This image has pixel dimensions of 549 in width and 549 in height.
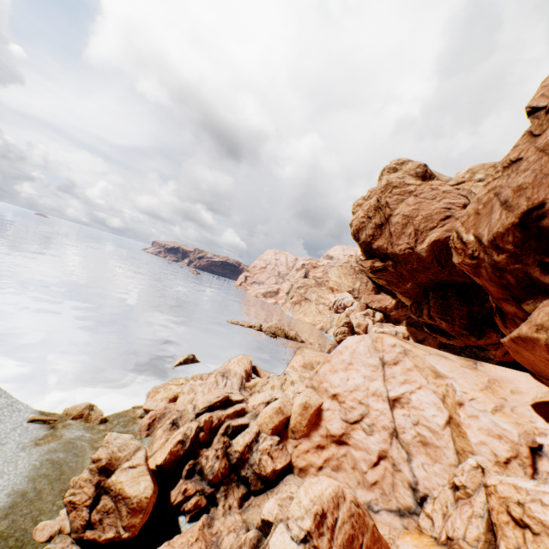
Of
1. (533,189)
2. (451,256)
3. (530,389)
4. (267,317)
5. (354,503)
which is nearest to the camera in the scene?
(354,503)

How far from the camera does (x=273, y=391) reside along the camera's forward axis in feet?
53.2

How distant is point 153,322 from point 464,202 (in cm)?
4697

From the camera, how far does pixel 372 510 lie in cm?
1163

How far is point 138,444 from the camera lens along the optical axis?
39.5 feet

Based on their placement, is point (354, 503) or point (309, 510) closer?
point (309, 510)

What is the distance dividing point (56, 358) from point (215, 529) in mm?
20844

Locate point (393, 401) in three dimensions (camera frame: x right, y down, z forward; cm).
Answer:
(547, 583, 1265)

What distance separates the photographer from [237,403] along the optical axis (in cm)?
1547

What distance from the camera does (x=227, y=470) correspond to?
13.1 meters

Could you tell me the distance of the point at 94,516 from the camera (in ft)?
32.9

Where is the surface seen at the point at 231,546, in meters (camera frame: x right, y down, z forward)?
(-1.57, 9.90, 9.98)

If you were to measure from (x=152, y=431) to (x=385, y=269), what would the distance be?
38.2 metres

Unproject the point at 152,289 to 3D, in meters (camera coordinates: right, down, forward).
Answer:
(-30.78, 3.78, 69.12)

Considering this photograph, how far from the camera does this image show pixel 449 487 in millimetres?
10023

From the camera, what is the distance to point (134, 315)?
141ft

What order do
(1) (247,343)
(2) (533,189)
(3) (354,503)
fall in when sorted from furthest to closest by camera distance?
(1) (247,343), (2) (533,189), (3) (354,503)

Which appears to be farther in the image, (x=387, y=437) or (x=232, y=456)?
(x=232, y=456)

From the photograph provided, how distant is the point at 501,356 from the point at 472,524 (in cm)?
4090

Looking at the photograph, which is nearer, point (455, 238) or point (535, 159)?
point (535, 159)

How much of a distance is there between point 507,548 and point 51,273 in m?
68.9

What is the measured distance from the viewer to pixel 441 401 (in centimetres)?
1165

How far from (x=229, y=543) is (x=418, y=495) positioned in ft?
24.8
